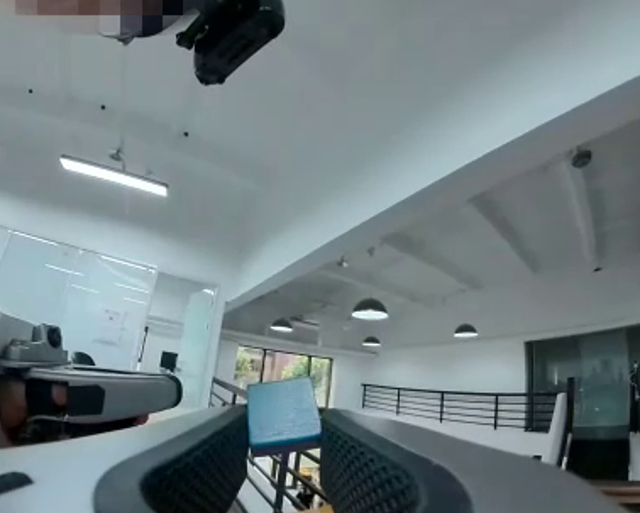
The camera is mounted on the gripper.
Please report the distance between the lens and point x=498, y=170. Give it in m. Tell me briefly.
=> The range from the camera to point x=498, y=170 is 1.01 m.
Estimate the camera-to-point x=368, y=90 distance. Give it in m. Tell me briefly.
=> The range from the camera to point x=368, y=90 is 1.90 m.
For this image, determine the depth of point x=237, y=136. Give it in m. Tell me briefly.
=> Looking through the camera, point x=237, y=136 is about 2.73 m away.
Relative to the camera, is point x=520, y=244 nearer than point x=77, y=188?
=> no
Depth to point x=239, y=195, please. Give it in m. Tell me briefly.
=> Measured from the camera, point x=239, y=195 is 3.59 m away.
